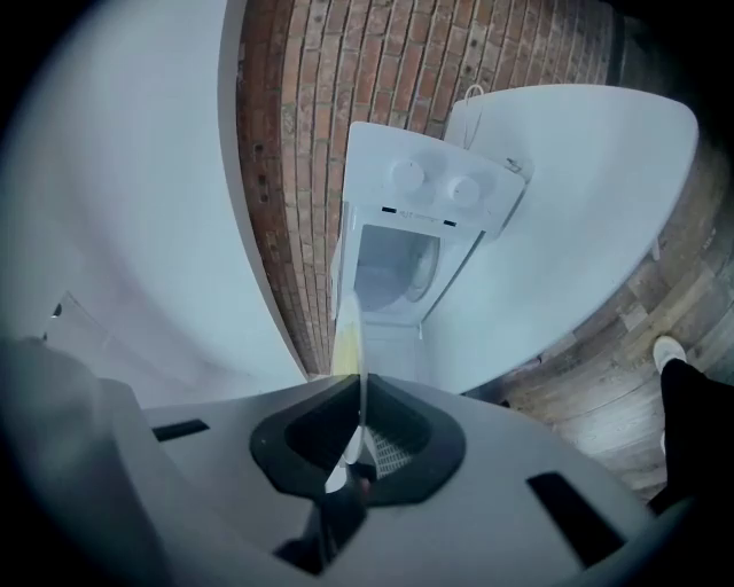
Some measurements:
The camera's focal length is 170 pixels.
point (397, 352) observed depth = 45 cm
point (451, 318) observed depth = 37 cm
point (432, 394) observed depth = 8 cm
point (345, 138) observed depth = 45 cm
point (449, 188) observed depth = 19 cm
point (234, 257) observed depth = 65 cm
